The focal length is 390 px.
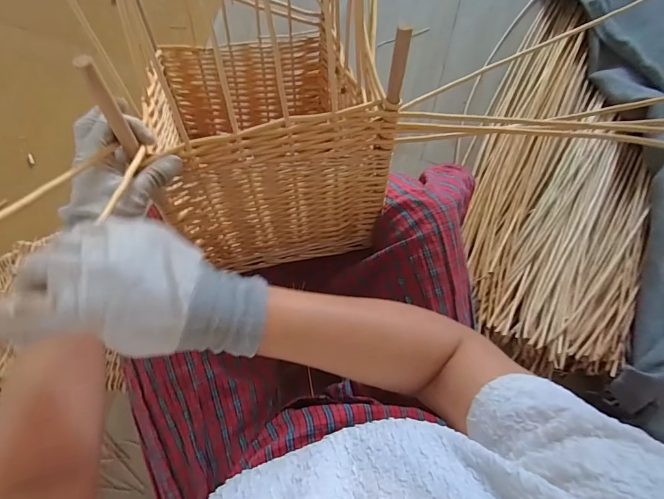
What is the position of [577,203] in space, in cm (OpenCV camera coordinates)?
(61.0, -11.3, 97.1)

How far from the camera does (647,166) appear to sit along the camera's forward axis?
0.94 meters

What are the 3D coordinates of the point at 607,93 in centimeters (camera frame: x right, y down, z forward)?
(72.3, -40.8, 103.1)

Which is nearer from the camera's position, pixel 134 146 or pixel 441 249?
pixel 134 146

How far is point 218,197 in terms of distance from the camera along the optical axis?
0.50 metres

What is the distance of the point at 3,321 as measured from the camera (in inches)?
8.50

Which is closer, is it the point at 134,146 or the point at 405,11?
the point at 134,146

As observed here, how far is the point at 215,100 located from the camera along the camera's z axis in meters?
0.71

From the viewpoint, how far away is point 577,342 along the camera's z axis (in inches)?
33.80

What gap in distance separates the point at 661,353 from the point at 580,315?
18.3 centimetres

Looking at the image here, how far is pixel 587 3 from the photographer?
3.338 ft

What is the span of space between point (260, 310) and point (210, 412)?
265 millimetres

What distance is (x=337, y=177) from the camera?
1.679ft

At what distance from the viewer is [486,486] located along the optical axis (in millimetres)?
238

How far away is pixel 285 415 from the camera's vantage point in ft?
1.65

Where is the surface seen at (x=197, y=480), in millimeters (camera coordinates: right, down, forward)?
(-163, 279, 468)

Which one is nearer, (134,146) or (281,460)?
(281,460)

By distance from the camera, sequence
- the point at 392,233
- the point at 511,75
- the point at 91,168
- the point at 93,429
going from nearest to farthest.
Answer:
the point at 93,429 → the point at 91,168 → the point at 392,233 → the point at 511,75

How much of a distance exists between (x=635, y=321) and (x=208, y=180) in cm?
94.8

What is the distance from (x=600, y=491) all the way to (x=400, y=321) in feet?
0.57

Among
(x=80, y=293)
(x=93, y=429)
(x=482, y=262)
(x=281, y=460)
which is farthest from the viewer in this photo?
(x=482, y=262)

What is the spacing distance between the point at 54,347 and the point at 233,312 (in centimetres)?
16.9

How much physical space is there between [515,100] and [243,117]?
0.72 m
